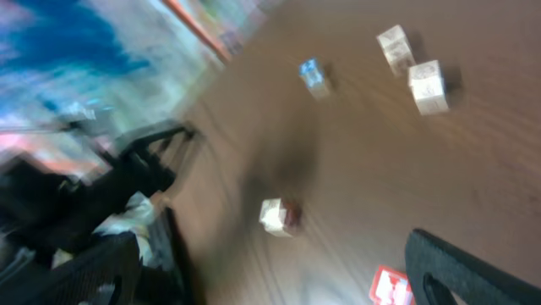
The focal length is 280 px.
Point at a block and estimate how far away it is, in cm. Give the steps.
Position in the image: (427, 85)
Endpoints: (421, 64), (435, 112)
Size in pixels = sqrt((435 - 421)^2 + (112 - 64)^2) = 50 px
Physical size: about 5.7 cm
Depth = focal length * physical size / size in pixels = 280 * 5.7 / 50 = 31.9 cm
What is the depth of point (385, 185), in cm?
30.8
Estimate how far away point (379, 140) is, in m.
0.342
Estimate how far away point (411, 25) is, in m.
0.398
